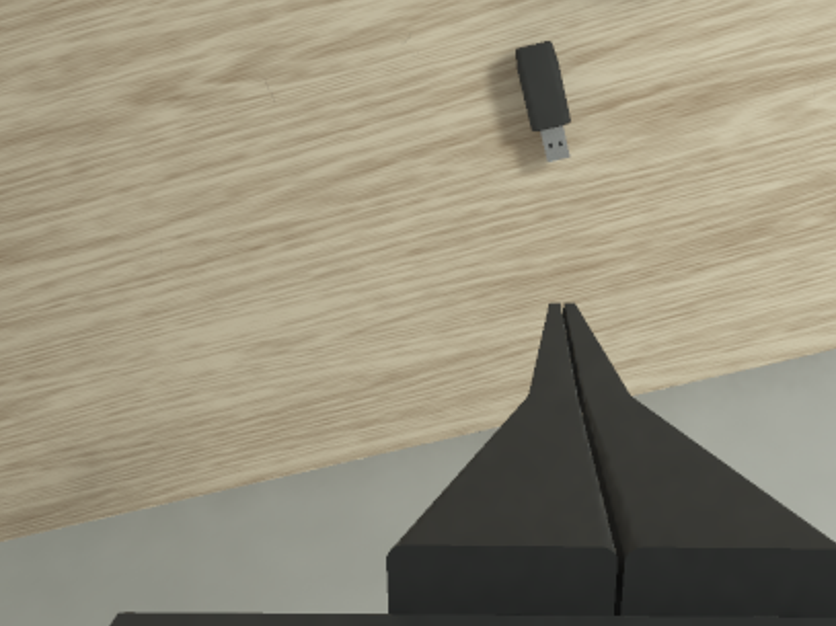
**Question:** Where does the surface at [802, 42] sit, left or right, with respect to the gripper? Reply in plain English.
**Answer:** Relative to the gripper, the surface at [802, 42] is on the right.

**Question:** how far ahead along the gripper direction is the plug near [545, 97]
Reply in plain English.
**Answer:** The plug near [545, 97] lies ahead of the gripper tips, along the gripper axis, by 4.4 in.

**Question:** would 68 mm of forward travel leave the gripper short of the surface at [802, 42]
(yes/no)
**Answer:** Yes.

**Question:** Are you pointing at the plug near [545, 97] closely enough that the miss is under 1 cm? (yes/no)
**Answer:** No.

